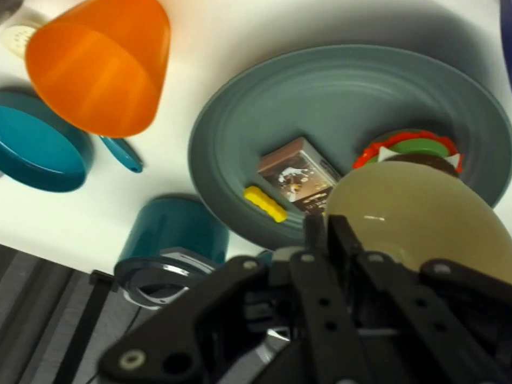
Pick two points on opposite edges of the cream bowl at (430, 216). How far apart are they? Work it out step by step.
Real size: about 8.0 cm
Edges: (327, 200), (509, 235)
Size in pixels = sqrt((509 - 327)^2 + (235 - 200)^2) = 185 px
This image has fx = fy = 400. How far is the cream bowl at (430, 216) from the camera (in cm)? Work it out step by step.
Depth = focal length * real size / size in pixels = 400 * 8.0 / 185 = 17.3 cm
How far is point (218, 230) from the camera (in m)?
0.418
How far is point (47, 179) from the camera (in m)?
0.412
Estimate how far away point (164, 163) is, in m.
0.395
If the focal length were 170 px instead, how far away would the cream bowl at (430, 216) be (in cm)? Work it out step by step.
Depth = focal length * real size / size in pixels = 170 * 8.0 / 185 = 7.4 cm
